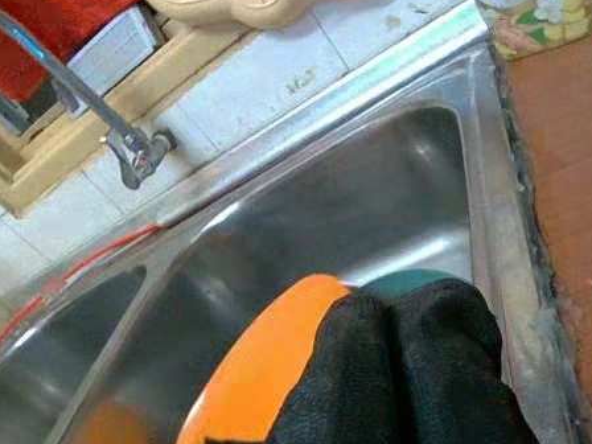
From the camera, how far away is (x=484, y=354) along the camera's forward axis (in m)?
0.075

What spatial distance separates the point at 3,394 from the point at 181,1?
57.4 centimetres

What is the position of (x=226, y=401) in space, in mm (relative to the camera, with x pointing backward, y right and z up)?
(-415, -54, -141)

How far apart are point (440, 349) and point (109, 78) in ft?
2.181

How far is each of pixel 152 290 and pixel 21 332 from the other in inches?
13.41

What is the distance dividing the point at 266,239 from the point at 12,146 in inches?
18.26

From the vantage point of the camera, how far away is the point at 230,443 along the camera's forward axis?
0.395 meters

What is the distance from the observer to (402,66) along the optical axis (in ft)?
1.623

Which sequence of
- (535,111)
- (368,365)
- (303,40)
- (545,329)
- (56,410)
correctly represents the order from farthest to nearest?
(56,410)
(303,40)
(535,111)
(545,329)
(368,365)

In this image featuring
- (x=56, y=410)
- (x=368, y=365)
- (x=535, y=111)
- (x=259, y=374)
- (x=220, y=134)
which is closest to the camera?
(x=368, y=365)

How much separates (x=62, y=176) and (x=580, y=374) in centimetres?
71.4

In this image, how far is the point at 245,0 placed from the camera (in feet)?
1.702

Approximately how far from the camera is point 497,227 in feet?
0.816

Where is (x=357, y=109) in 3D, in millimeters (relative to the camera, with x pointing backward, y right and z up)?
(-518, 60, 109)

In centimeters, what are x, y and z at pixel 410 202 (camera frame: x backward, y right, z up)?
(-49.1, 10.7, 1.7)

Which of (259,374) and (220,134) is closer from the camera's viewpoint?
(259,374)

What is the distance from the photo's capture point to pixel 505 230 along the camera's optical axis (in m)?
0.243

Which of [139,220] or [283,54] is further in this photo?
[139,220]

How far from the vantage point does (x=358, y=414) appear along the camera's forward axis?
6.2 cm

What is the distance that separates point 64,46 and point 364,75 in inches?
14.96

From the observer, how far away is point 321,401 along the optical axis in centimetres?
6.4

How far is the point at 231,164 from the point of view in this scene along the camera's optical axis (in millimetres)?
618
